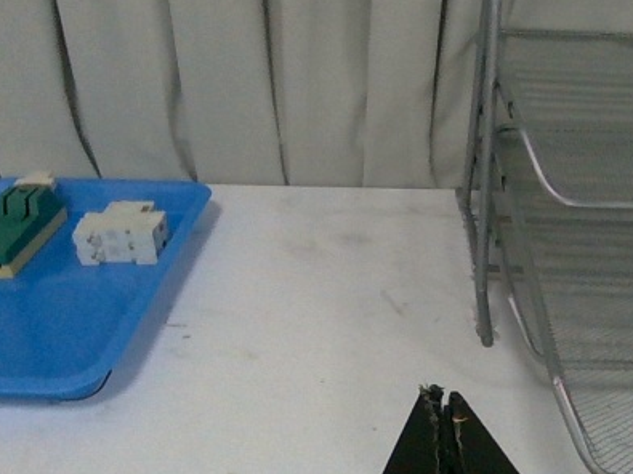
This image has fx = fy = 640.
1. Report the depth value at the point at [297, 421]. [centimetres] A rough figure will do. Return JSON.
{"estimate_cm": 45}
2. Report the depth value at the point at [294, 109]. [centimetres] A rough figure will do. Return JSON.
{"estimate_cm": 71}
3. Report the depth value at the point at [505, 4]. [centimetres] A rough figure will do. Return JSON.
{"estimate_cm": 61}
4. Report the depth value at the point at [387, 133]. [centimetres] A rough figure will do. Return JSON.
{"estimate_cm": 70}
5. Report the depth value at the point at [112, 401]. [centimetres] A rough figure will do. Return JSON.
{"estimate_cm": 47}
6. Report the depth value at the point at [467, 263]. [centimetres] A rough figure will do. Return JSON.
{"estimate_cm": 61}
